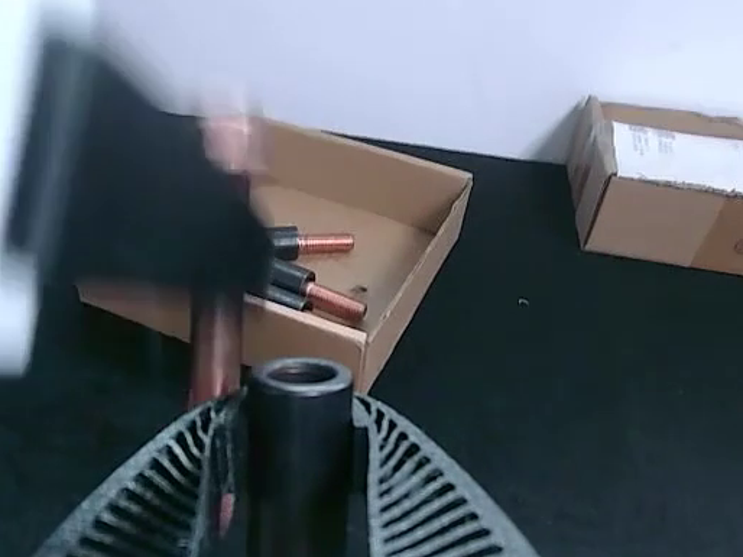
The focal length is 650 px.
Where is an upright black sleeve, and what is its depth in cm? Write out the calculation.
Pixel: (295, 466)
Edge pixels: (246, 470), (352, 466)
Apparent span = √((352 − 246)² + (470 − 466)²) = 106 px
Physical span ≈ 2.1 cm
Distance from the camera = focal length × physical span ÷ apparent span = 650 × 2.1 ÷ 106 = 12.9 cm
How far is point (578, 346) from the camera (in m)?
0.33
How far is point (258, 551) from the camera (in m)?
0.13
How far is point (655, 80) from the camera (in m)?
0.43
